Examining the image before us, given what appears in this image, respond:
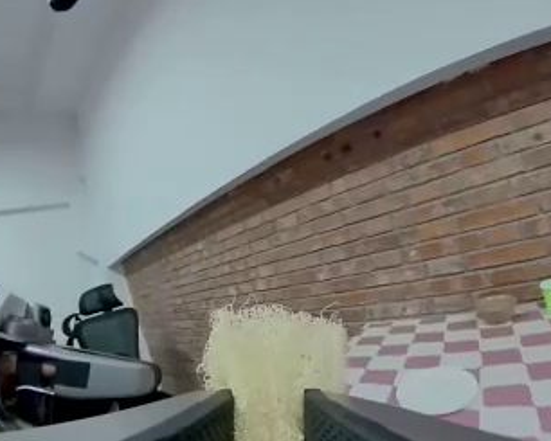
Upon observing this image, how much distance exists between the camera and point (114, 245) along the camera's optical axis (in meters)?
2.205

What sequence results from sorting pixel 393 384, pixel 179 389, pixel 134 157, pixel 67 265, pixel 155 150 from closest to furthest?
pixel 393 384 → pixel 155 150 → pixel 134 157 → pixel 179 389 → pixel 67 265

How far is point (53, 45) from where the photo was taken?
5.618ft

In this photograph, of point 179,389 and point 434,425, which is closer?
point 434,425

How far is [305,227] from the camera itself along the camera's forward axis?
1118 millimetres

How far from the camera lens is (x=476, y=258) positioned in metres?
0.726

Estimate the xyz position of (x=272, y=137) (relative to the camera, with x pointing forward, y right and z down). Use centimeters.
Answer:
(100.3, -0.9, -30.8)

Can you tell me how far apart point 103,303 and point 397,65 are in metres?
2.068

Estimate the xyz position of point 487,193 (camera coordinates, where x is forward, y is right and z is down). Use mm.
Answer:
(702, 625, -94)

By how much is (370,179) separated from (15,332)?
3.201 feet

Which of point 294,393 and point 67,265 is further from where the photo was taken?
point 67,265

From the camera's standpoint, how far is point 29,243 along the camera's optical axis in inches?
79.72

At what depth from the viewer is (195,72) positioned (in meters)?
1.260

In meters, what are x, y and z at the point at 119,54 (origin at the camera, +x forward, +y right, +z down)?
(1.834, -1.201, -1.342)

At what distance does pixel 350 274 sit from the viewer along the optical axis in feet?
3.288

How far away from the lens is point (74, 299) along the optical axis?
2196 mm

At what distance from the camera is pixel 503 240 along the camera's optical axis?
0.676 metres

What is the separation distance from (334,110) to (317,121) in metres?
0.066

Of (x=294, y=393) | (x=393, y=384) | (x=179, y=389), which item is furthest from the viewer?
(x=179, y=389)

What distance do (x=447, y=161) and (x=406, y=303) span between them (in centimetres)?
48.8

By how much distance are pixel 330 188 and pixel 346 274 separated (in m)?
0.336

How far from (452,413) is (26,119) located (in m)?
3.831

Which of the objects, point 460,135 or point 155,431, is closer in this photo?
point 155,431
